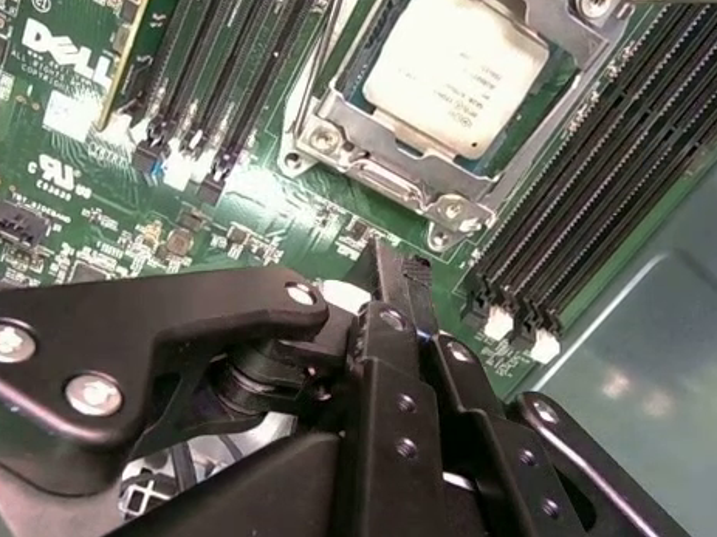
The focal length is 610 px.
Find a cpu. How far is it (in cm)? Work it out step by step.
Location: (454, 68)
Edge pixels: (393, 30), (516, 108)
Size in the image = √((516 - 393)² + (108 - 30)²) = 146 px
Real size ≈ 4.2 cm
Distance = focal length · real size / size in the image = 610 · 4.2 / 146 = 17.5 cm
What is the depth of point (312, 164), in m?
0.194
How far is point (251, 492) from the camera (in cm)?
7.2
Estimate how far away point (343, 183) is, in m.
0.199
